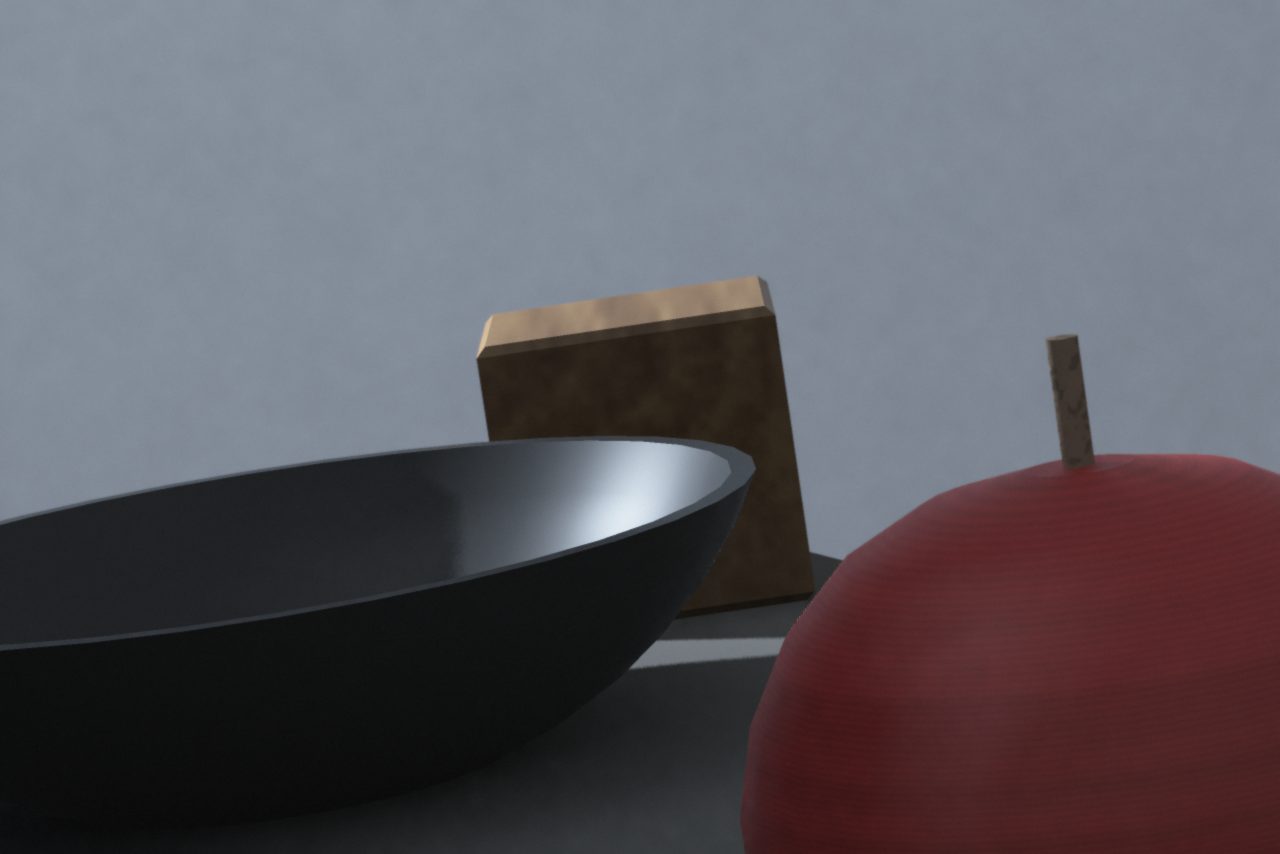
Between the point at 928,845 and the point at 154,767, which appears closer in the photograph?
the point at 928,845

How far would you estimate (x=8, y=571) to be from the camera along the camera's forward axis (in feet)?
2.019

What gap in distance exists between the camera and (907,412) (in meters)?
3.592

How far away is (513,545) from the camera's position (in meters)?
0.616

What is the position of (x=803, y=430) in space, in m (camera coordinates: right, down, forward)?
(0.124, 0.003, 3.596)

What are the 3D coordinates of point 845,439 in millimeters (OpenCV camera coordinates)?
(155, 9, 3596)

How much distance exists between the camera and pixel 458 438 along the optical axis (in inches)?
141.87

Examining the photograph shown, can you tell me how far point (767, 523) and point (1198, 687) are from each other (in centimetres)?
29.4

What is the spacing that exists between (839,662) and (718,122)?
3216mm

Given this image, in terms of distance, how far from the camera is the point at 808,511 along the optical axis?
3605mm

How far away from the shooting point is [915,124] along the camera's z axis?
11.682 feet

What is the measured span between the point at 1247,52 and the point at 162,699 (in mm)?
3083

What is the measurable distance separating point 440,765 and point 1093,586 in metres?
0.206

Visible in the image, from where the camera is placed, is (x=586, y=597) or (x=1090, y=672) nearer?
(x=1090, y=672)

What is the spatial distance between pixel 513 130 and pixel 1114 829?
3.238 meters

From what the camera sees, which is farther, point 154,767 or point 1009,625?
point 154,767

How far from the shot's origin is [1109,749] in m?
0.344

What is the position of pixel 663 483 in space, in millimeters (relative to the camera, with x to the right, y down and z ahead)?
(3, 7, 600)

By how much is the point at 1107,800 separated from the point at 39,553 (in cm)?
29.8

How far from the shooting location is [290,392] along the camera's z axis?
141.81 inches

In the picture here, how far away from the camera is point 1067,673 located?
0.347m
